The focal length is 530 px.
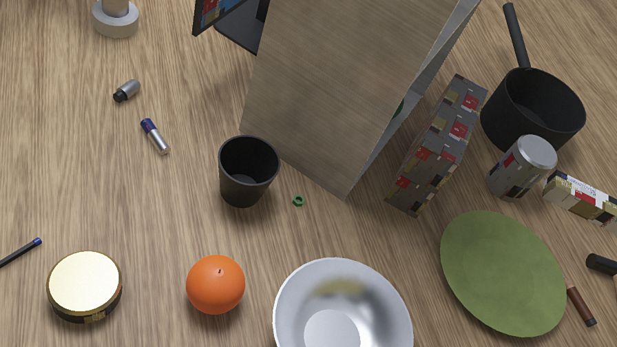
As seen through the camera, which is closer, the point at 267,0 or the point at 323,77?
the point at 323,77

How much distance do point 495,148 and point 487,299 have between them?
336 millimetres

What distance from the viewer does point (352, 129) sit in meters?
0.745

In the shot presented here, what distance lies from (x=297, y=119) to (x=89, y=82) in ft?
1.152

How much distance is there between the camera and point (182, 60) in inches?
37.17

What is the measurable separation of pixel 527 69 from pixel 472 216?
1.182ft

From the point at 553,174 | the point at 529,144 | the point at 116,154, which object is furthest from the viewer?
the point at 553,174

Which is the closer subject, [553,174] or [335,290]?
[335,290]

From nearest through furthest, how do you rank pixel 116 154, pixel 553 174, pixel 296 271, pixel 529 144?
pixel 296 271
pixel 116 154
pixel 529 144
pixel 553 174

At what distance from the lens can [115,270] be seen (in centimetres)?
65.4

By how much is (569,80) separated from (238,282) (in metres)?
0.968

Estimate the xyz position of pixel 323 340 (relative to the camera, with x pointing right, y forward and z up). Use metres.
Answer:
(0.020, 0.705, -0.222)

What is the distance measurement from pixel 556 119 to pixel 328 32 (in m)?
0.639

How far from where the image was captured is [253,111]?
83.5 centimetres

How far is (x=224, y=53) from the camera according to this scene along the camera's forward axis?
0.983 meters

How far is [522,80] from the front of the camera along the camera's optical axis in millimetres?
1076

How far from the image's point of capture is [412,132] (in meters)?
0.991

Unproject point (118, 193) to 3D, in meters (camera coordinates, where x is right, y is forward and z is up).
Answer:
(-0.271, 0.756, -0.029)

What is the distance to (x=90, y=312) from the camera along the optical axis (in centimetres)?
62.0

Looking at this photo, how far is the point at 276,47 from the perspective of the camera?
2.384 feet

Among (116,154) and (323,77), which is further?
(116,154)

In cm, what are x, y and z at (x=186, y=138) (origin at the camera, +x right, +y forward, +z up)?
(-19.4, 84.5, 5.5)

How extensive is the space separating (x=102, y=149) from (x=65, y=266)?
0.696 ft
